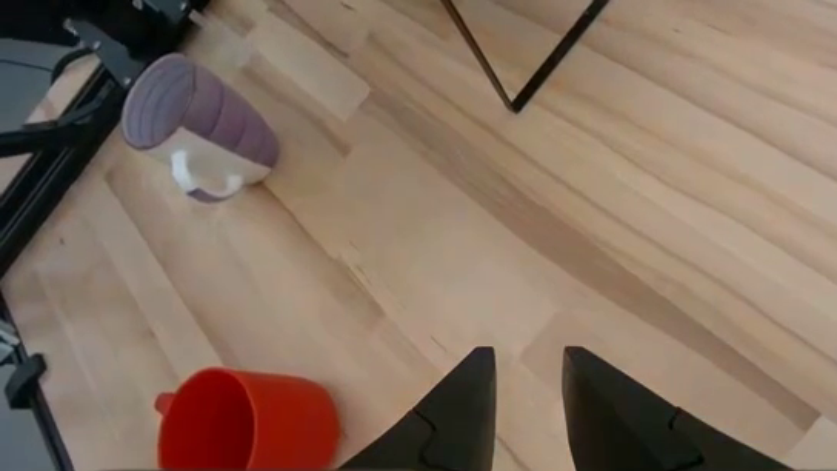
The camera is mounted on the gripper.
Sweeping your gaze down the frame from its upper edge, which would you notice first, the handle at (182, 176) or the red cup? Answer: the handle
If you rotated this photo by 180 degrees, would the handle be the lower of the two, compared with the red cup? Answer: yes
Which side should I shove the handle from, right or left, so it slides out of the frame across the more distant side edge? Answer: left
